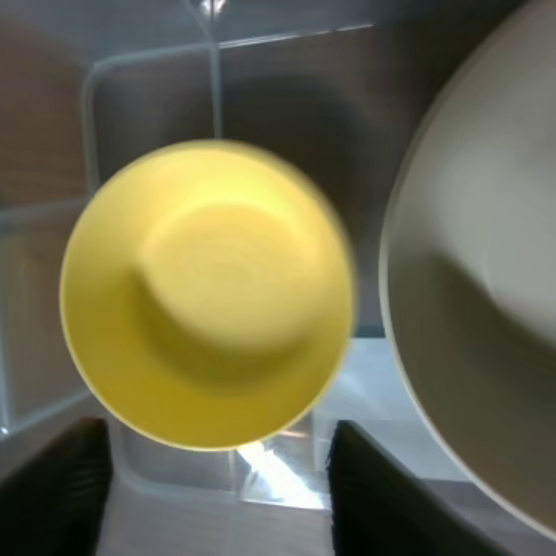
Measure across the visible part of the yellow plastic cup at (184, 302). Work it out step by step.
Actual size ≈ 11.1 cm
Endpoints: (69, 341), (347, 249)
Apparent size = sqrt((347 - 69)^2 + (341 - 249)^2) = 293 px
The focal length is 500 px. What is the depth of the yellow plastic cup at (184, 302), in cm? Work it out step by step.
Depth = focal length * actual size / apparent size = 500 * 11.1 / 293 = 18.9 cm
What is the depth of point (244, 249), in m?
0.204
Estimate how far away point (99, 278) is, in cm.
20.3
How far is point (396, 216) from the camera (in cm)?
14.3
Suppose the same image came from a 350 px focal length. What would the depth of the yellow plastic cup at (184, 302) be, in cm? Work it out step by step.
Depth = focal length * actual size / apparent size = 350 * 11.1 / 293 = 13.3 cm
